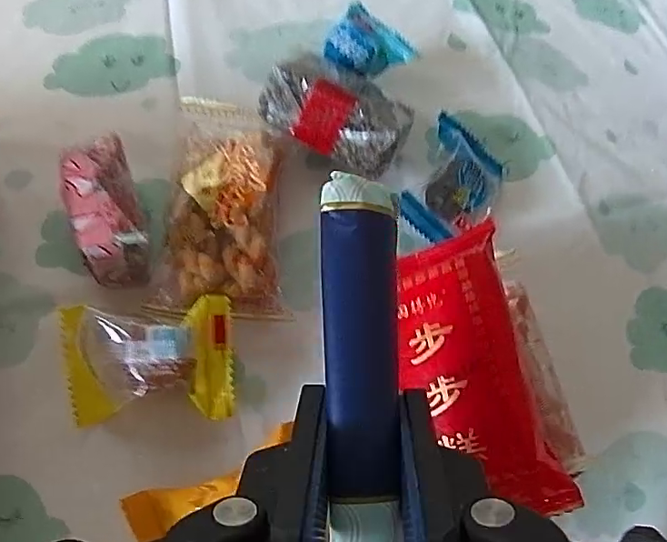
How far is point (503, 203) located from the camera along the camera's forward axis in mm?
255

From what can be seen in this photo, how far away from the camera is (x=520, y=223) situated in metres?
0.252

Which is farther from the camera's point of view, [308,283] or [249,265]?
[308,283]

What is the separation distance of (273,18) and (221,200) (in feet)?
0.440

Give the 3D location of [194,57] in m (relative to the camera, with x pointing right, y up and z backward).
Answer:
(-0.070, 0.106, -0.260)

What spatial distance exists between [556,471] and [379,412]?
9.2 centimetres

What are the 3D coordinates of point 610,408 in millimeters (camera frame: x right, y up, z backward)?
(121, -61, -220)

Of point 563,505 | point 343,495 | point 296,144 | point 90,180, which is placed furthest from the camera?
point 296,144

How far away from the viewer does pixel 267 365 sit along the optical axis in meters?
0.205

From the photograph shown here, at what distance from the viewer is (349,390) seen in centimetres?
11.2

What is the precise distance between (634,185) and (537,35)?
0.117 metres

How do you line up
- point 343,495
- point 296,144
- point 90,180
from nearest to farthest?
point 343,495
point 90,180
point 296,144

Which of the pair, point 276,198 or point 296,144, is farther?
point 296,144

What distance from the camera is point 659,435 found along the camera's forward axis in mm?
218

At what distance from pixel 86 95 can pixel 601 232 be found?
0.861ft

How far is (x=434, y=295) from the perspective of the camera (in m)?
0.196

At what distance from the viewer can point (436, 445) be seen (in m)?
0.098

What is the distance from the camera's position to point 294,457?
9.5 centimetres

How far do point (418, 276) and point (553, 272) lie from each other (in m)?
0.082

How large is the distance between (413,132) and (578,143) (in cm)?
9.9

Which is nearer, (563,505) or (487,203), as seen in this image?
(563,505)

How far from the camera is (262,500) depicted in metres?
0.085

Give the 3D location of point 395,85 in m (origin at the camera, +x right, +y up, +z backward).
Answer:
(0.031, 0.095, -0.275)
